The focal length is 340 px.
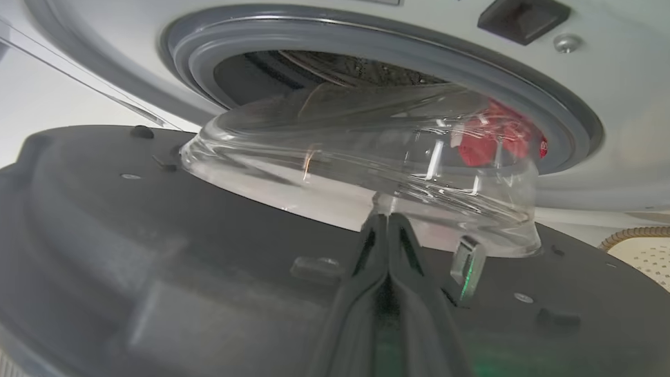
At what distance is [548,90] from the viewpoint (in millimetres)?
143

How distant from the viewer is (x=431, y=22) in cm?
12.2

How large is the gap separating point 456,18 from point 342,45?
5.9 centimetres

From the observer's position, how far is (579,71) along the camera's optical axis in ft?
0.389

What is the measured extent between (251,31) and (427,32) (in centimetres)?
9.2

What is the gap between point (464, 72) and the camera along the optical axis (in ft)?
0.476

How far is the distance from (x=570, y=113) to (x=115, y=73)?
0.336m

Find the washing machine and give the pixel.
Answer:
[660, 128]

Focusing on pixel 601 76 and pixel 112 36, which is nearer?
pixel 601 76

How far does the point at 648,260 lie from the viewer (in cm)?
36.3

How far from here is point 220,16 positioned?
0.172m

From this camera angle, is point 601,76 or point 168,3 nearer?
point 601,76

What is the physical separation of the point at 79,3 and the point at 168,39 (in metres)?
0.047

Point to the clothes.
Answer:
(496, 134)

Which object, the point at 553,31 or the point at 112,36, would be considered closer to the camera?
the point at 553,31

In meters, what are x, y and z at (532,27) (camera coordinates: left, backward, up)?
(-0.066, -0.103, 0.054)

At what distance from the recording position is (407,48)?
0.143m

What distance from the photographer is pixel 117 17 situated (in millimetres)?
197

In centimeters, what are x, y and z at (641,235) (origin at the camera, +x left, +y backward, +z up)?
(-35.9, -35.4, -5.8)
